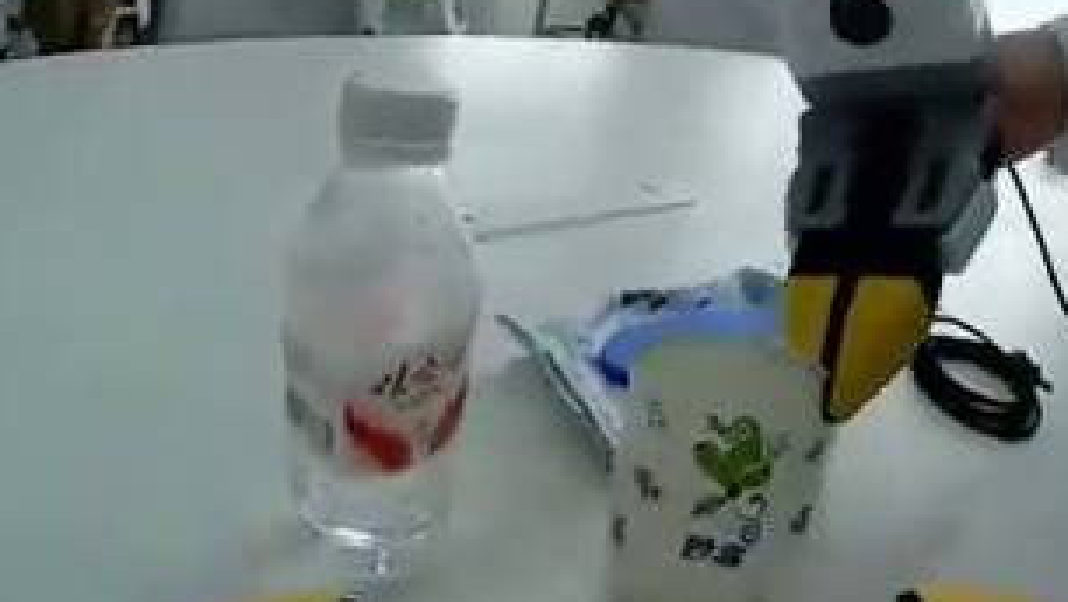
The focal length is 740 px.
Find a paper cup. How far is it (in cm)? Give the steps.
Location: (726, 435)
Endpoints: (614, 462), (813, 502)
Apparent size = sqrt((813 - 614)^2 + (502 - 462)^2) = 203 px
Real size ≈ 6.1 cm
Distance from the camera = focal length * real size / apparent size = 740 * 6.1 / 203 = 22.2 cm
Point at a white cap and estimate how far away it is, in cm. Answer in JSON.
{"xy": [400, 113], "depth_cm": 17.6}
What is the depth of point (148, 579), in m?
0.209
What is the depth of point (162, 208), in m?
0.435
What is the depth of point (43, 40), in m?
1.920
